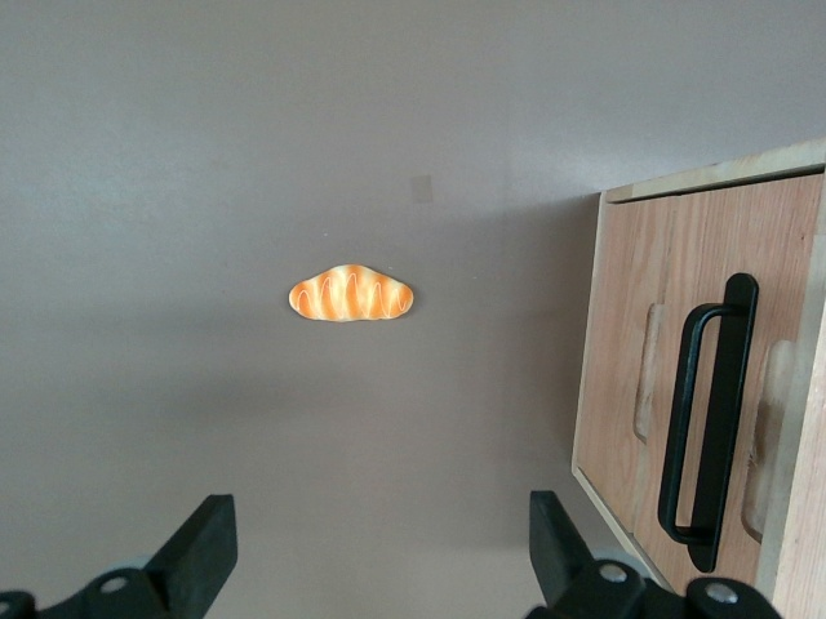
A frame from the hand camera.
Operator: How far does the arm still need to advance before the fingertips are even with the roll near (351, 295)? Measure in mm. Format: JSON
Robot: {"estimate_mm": 387}
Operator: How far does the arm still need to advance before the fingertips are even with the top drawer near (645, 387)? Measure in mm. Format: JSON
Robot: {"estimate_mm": 270}
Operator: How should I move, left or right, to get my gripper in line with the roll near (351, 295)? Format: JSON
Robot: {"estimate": "left"}
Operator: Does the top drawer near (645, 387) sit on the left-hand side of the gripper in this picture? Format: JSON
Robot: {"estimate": false}
